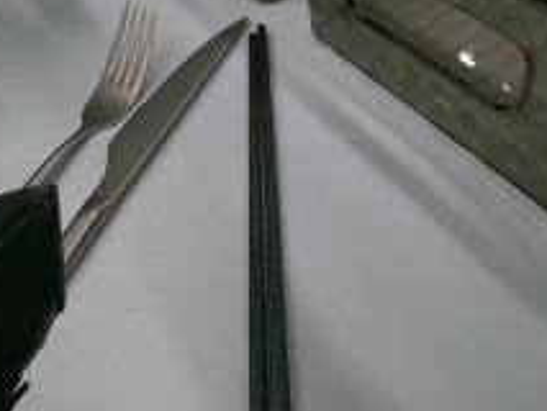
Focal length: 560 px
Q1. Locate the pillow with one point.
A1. I don't see the pillow anywhere in the frame.

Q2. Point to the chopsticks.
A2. (268, 242)

